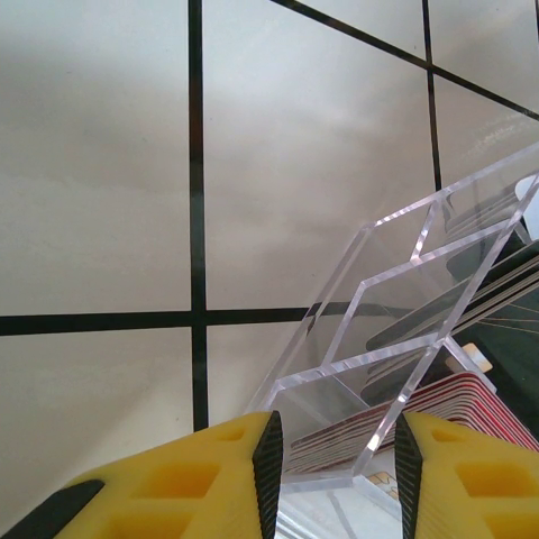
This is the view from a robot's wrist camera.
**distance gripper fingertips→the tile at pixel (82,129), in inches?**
3.5 in

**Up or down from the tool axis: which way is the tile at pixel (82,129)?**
up

